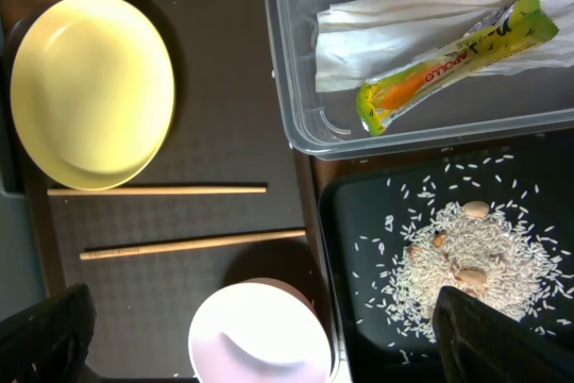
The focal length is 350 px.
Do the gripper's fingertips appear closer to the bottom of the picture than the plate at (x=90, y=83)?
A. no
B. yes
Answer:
B
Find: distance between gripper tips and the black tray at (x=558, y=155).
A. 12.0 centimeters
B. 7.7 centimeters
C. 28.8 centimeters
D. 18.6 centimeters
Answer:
C
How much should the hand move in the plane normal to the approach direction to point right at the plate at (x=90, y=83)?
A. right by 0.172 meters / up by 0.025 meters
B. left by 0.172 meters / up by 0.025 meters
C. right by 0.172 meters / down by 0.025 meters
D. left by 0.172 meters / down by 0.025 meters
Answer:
B
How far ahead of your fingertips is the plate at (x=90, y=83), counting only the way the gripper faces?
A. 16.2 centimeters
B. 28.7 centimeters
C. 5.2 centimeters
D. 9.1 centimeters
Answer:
B
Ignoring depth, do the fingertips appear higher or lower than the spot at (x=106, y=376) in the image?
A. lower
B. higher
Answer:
B
